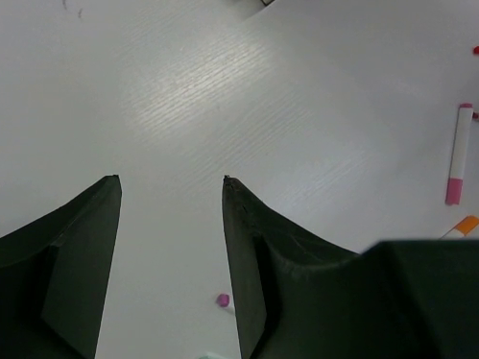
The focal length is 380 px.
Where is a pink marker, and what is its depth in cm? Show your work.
Location: (466, 109)
Edge pixels: (452, 203), (466, 103)
Size in pixels = sqrt((466 - 452)^2 + (203 - 103)^2) = 101 px
Real size ≈ 12.3 cm
Depth = focal length * real size / size in pixels = 380 * 12.3 / 101 = 46.3 cm
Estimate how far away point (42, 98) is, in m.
0.341
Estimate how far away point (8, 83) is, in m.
0.335
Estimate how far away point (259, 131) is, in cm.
38.9
